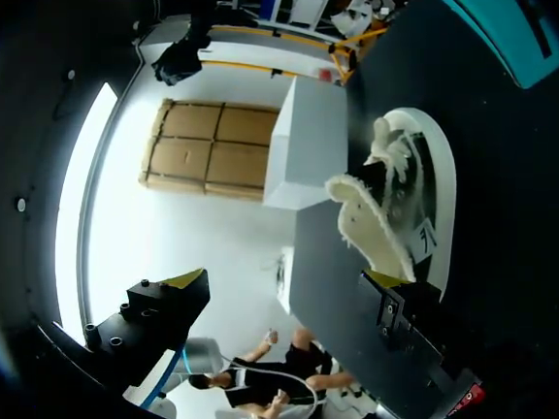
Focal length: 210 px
Prompt: How far does point (x=112, y=241) lie from the point of view of this shot?
Response: 136 cm.

Prompt: how far away is point (x=337, y=266) from the camera in this shot
Response: 42 cm.

Prompt: please estimate depth for point (x=332, y=35)
Response: 162 cm.

Prompt: camera to point (x=248, y=95) distance pls
Response: 170 cm.

Prompt: How much is the distance from point (x=320, y=122) to point (x=112, y=241)?
Response: 189 cm.

Prompt: Next: point (x=168, y=123) or point (x=320, y=122), which is closer to the camera?
Response: Point (x=320, y=122).

